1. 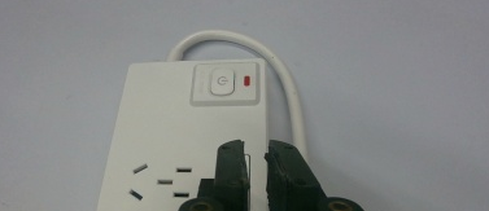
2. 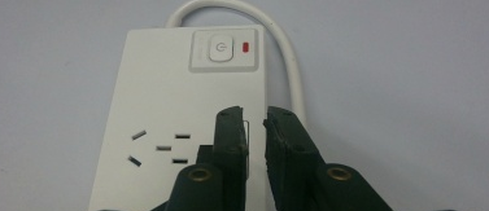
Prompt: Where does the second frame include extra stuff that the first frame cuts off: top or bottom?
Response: Bottom

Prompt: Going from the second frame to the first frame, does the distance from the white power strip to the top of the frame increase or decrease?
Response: Increase

